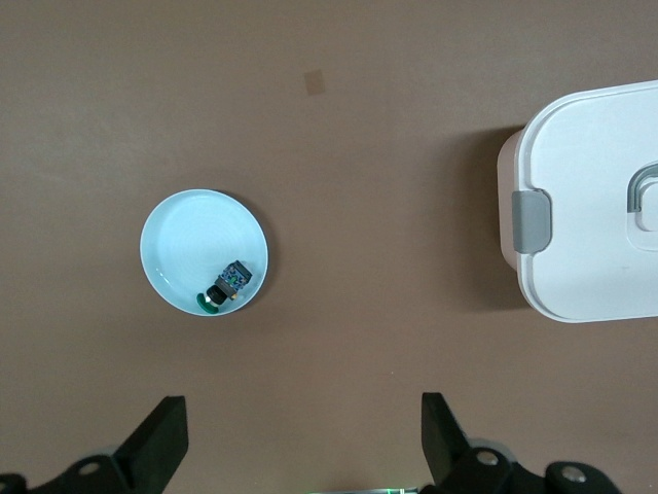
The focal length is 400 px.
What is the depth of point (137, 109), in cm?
54.6
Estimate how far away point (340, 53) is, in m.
0.520
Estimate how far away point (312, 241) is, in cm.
57.5
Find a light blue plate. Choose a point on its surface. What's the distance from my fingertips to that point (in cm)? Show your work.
Where the fingertips would meet: pixel (307, 402), depth ≈ 16.4 cm
Light blue plate: pixel (199, 231), depth ≈ 57.5 cm
Forward = object depth − fingertip depth = 57.5 − 16.4 = 41.1 cm
Right of the fingertips ≈ -18.1 cm
Down from the fingertips ≈ -9.2 cm
Total distance = √(forward² + right² + down²) = √(41.1² + (-18.1)² + (-9.2)²) = 45.8 cm
